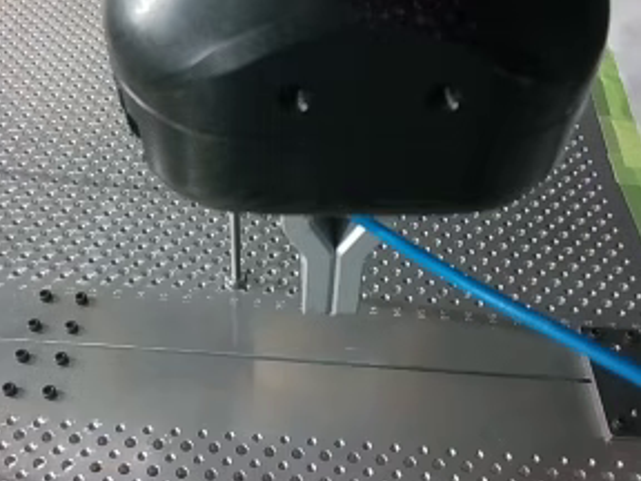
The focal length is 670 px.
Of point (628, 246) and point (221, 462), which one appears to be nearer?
point (221, 462)

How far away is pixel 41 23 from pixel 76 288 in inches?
17.81

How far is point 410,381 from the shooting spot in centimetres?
53.1

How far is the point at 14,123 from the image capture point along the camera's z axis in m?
0.713

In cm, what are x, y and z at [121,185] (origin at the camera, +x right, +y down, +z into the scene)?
(-19.6, -5.4, 65.8)

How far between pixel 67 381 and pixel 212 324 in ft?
0.397

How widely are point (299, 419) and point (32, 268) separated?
272mm

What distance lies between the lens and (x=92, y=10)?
2.902 ft

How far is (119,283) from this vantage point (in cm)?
57.4

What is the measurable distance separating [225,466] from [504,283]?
0.293 metres

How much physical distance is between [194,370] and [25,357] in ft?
0.435

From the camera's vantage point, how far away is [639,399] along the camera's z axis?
1.751 ft

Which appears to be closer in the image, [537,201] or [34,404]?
[34,404]

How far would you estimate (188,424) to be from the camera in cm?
49.0

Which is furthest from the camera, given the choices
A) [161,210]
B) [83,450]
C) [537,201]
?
[537,201]

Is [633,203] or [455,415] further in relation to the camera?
[633,203]

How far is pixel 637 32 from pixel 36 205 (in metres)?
0.792

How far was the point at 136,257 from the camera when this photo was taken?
23.49 inches

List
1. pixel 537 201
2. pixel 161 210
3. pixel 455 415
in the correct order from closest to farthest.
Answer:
pixel 455 415, pixel 161 210, pixel 537 201

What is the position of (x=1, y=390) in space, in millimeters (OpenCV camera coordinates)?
(-240, 113, 495)

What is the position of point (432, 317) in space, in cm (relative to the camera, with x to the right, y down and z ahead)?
(9.5, 6.5, 57.7)

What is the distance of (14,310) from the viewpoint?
1.793 feet

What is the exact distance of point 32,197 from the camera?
63.9 centimetres
